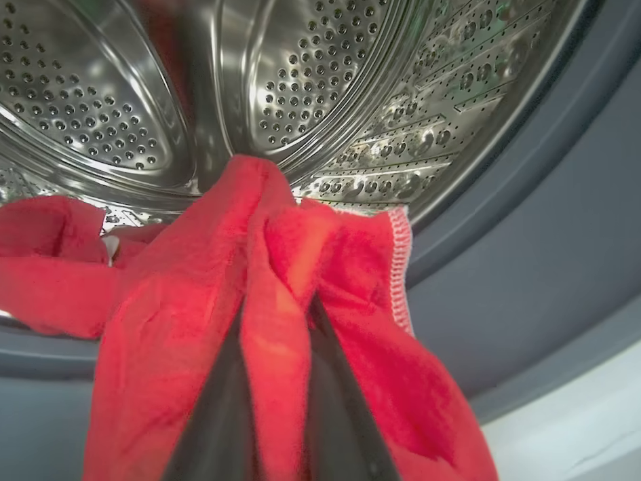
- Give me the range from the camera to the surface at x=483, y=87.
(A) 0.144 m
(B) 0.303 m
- (B) 0.303 m
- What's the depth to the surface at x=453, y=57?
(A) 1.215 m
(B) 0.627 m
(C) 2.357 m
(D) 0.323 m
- (D) 0.323 m
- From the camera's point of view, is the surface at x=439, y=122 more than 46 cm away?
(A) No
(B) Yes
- (A) No
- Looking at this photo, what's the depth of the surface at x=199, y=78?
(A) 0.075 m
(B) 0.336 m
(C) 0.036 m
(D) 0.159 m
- (B) 0.336 m
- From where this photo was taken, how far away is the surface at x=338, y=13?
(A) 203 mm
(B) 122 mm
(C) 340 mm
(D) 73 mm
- (C) 340 mm
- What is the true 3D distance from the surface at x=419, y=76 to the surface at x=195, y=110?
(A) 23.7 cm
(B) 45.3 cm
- (A) 23.7 cm
